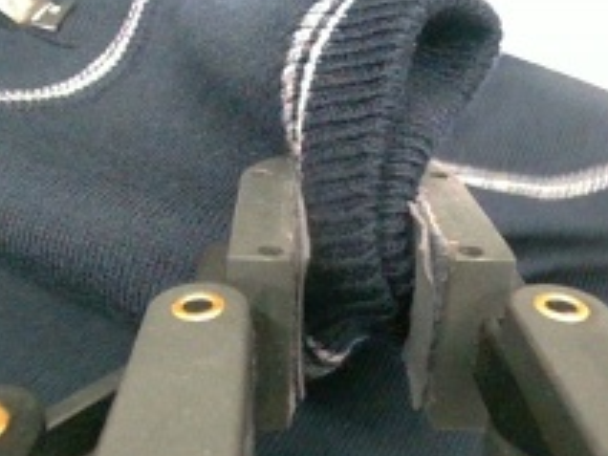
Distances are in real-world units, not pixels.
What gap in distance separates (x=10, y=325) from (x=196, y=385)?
11.5cm

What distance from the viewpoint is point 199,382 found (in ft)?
0.199

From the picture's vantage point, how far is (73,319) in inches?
6.13

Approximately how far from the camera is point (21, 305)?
0.529ft

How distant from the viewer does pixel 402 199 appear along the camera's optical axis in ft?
0.308

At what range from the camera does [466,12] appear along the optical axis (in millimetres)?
111

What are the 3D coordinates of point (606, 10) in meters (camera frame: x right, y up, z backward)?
(0.133, 0.096, -0.270)

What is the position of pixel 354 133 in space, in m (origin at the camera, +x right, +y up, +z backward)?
(0.008, 0.015, -0.096)

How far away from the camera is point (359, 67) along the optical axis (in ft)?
0.326

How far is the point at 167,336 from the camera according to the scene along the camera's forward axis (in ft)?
0.217

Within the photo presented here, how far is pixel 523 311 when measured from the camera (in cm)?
7.0

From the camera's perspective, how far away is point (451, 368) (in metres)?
0.082

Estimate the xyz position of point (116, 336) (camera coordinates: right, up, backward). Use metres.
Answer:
(-0.045, -0.026, -0.150)
